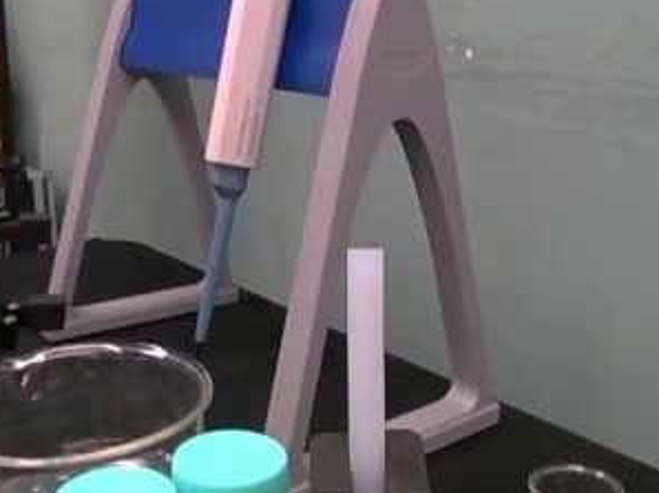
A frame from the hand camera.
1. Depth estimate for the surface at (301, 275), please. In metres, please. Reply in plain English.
The surface at (301, 275) lies at roughly 0.437 m from the camera.
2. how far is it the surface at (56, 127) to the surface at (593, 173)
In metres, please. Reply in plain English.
The estimated distance from the surface at (593, 173) to the surface at (56, 127) is 1.237 m.
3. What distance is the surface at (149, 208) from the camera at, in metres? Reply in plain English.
The surface at (149, 208) is at a depth of 1.527 m.
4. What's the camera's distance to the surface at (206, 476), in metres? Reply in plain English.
The depth at the surface at (206, 476) is 0.249 m.
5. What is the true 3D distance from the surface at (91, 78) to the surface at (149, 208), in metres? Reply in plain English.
In the real scene, the surface at (91, 78) and the surface at (149, 208) are separated by 0.267 m, point to point.
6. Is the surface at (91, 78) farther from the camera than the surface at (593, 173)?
Yes.
